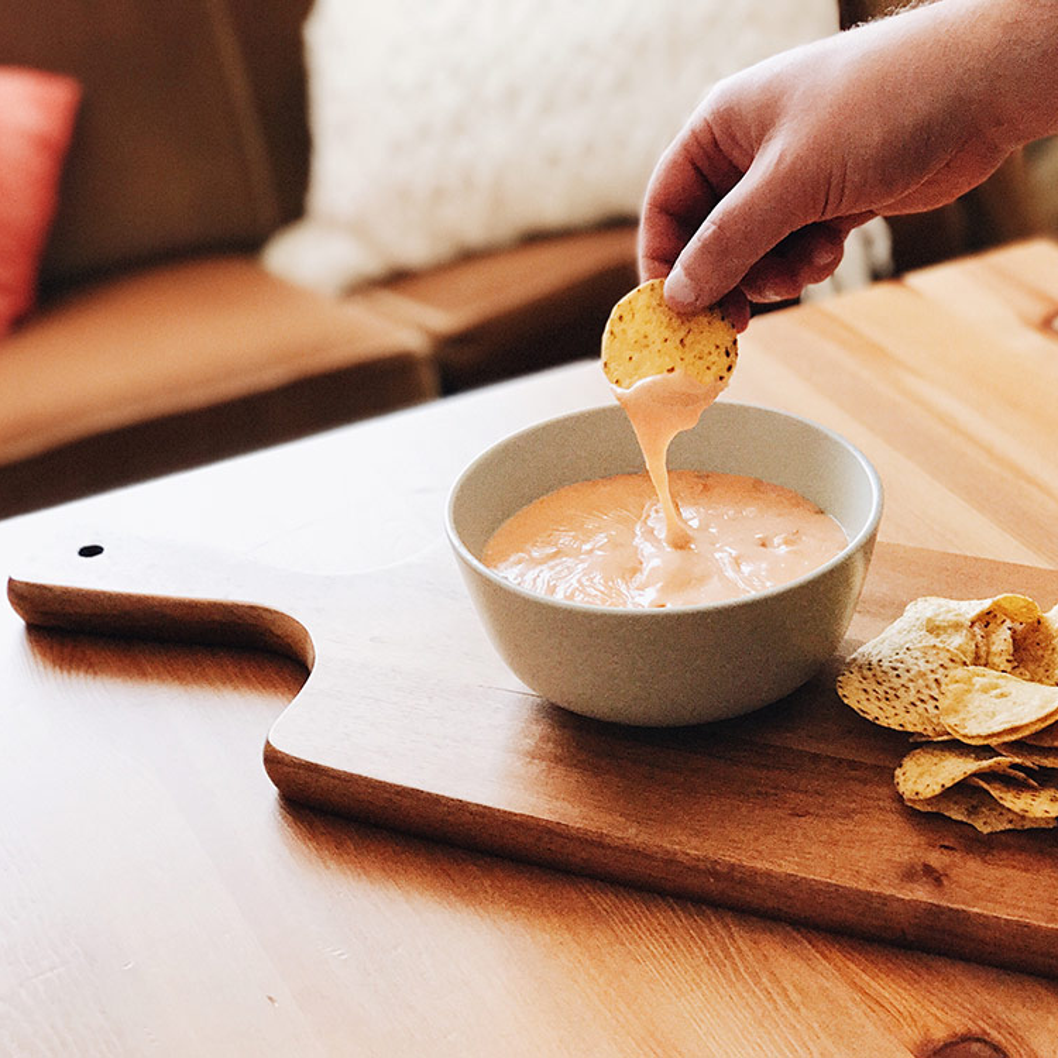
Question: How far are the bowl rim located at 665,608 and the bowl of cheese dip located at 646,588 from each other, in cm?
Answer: 5.7cm

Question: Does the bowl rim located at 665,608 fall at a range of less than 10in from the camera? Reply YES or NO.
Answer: NO

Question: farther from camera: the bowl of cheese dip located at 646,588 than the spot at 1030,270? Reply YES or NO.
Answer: NO

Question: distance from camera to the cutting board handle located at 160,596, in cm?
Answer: 87.6cm

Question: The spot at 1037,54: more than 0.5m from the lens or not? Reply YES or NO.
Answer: YES

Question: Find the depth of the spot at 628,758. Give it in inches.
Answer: 30.7in

